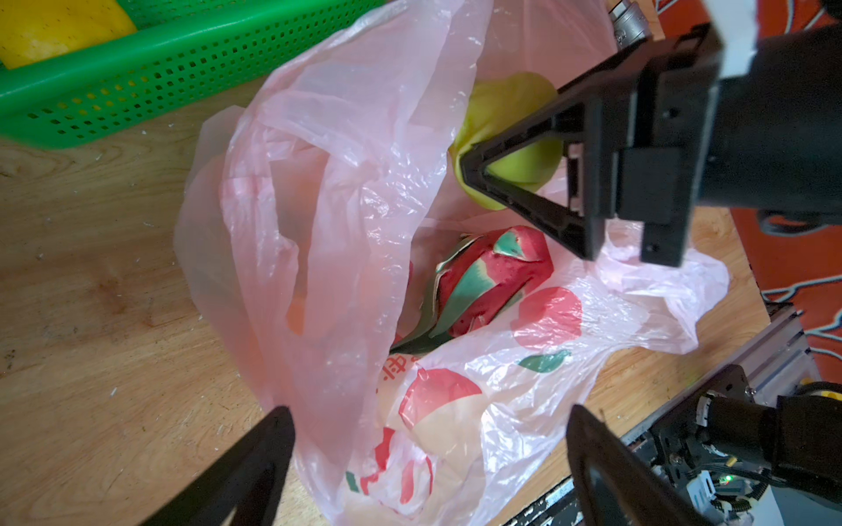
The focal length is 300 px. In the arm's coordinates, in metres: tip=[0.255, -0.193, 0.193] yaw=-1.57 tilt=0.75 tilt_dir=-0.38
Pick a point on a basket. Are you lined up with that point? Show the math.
Basket: at (203, 46)
Where the gripper would land if lowered vertically: (356, 361)
Offset right in the picture: about -0.112 m
Offset up in the picture: about 0.183 m
Picture right, in the arm's axes = (cos(yaw), sin(yaw)) = (cos(-1.57), sin(-1.57)) = (0.001, -1.000)
Picture up, in the arm's axes = (-sin(yaw), cos(yaw)) = (1.000, 0.001)
Move = offset right * picture right + offset up * picture up = -0.112 * (0.001, -1.000) + 0.183 * (1.000, 0.001) = (0.183, 0.112) m
Target = tip + move = (0.255, -0.193) + (0.183, 0.112) = (0.438, -0.081) m
Distance to move = sqrt(0.183^2 + 0.112^2) = 0.215 m
Lined up (within 0.02 m)? 0.215 >= 0.02, so no
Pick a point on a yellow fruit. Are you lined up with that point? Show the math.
Yellow fruit: at (507, 99)
Where the gripper would land if lowered vertically: (356, 361)
Offset right in the picture: about 0.054 m
Offset up in the picture: about 0.140 m
Picture right, in the arm's axes = (cos(yaw), sin(yaw)) = (cos(-1.57), sin(-1.57)) = (0.001, -1.000)
Picture up, in the arm's axes = (-sin(yaw), cos(yaw)) = (1.000, 0.001)
Move = offset right * picture right + offset up * picture up = 0.054 * (0.001, -1.000) + 0.140 * (1.000, 0.001) = (0.140, -0.054) m
Target = tip + move = (0.255, -0.193) + (0.140, -0.054) = (0.395, -0.247) m
Distance to move = sqrt(0.140^2 + (-0.054)^2) = 0.150 m
Lined up (within 0.02 m)? 0.150 >= 0.02, so no
